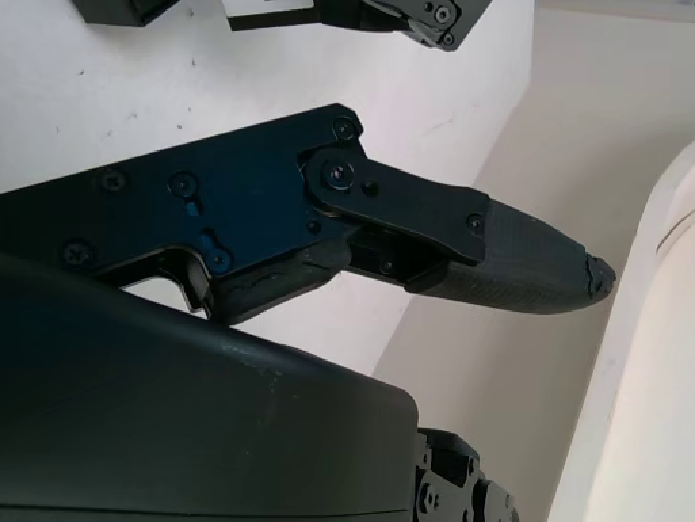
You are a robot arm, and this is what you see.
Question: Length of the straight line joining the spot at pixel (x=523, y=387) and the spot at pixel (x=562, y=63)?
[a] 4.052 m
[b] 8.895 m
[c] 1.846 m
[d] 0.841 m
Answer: [d] 0.841 m

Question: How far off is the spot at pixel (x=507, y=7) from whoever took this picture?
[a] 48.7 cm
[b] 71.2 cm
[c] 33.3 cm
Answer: [b] 71.2 cm

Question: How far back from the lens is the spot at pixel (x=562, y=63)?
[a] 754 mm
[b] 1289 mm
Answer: [b] 1289 mm

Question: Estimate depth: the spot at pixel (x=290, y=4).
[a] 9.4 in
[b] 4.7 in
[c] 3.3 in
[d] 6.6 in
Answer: [a] 9.4 in

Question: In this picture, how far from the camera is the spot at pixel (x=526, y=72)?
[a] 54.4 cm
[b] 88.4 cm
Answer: [b] 88.4 cm

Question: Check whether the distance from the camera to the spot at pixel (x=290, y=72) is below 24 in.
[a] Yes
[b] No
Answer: [a] Yes

